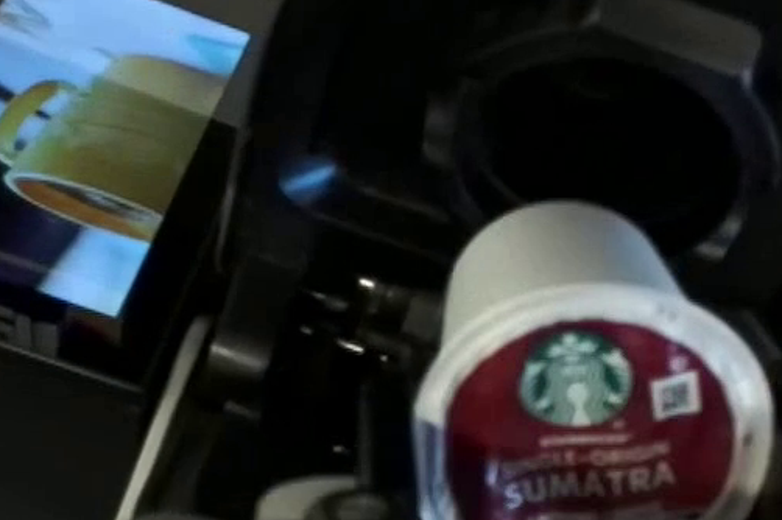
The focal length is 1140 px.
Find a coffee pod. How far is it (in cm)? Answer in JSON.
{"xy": [592, 399], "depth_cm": 14.4}
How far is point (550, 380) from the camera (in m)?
0.14
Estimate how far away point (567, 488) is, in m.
0.15
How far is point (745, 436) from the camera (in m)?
0.15
